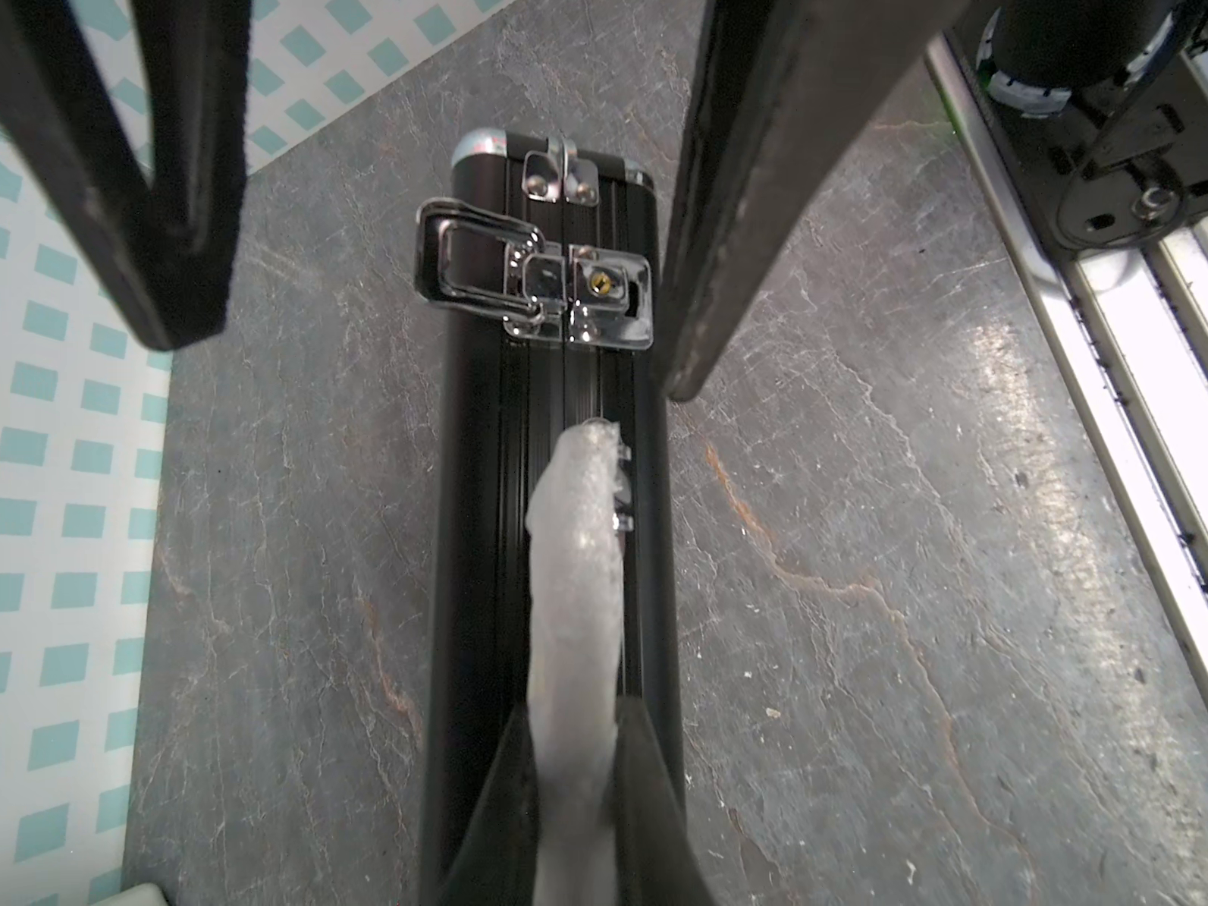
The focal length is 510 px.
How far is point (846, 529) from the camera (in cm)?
25.8
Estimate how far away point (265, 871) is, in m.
0.364
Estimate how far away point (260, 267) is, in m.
0.517
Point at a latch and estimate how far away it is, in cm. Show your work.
Position in the image: (531, 300)
Edges: (517, 336), (546, 240)
Span in the image = sqrt((546 - 517)^2 + (336 - 240)^2) = 100 px
Actual span ≈ 2.7 cm
Distance = focal length * actual span / span in the image = 510 * 2.7 / 100 = 13.8 cm
